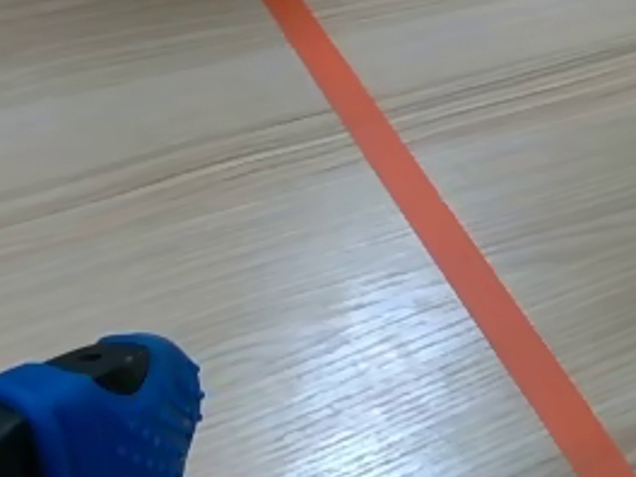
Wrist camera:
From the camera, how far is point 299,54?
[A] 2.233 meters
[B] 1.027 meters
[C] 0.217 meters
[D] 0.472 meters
D
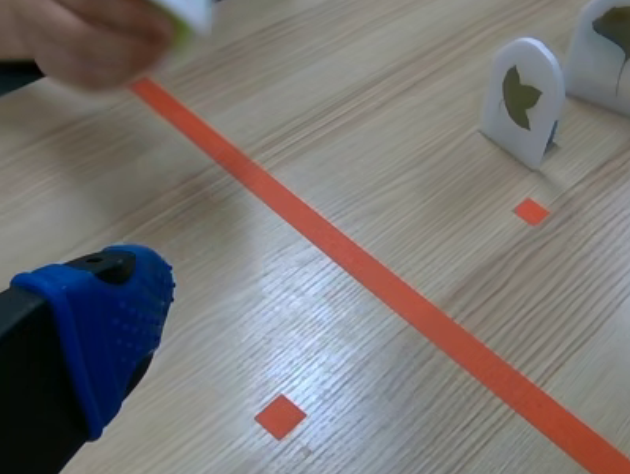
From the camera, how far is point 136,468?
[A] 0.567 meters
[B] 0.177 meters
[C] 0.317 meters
C
